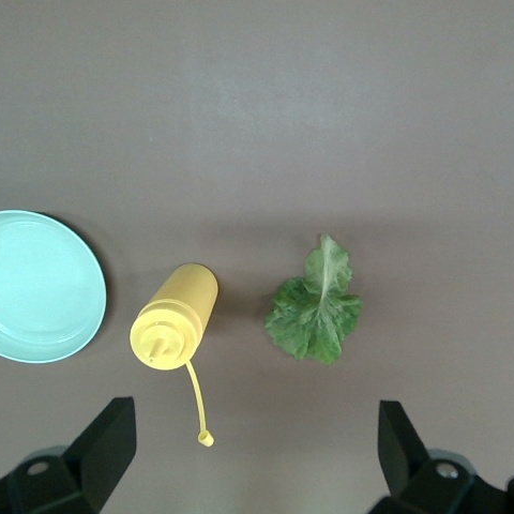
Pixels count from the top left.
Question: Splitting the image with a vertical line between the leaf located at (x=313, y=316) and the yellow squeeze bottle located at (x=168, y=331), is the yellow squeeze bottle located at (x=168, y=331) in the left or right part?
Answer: left

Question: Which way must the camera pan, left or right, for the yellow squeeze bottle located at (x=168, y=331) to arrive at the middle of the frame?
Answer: left

